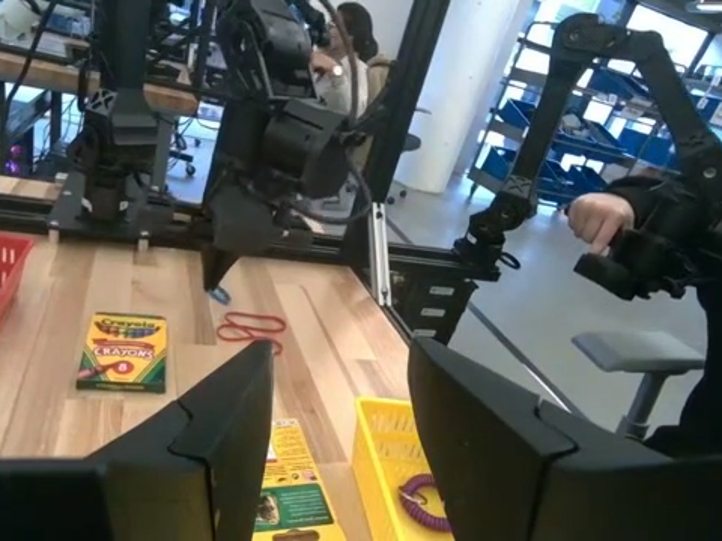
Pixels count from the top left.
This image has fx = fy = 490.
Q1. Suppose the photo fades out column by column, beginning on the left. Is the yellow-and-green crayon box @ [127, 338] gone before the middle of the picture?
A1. Yes.

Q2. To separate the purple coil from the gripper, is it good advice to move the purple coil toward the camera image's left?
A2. No.

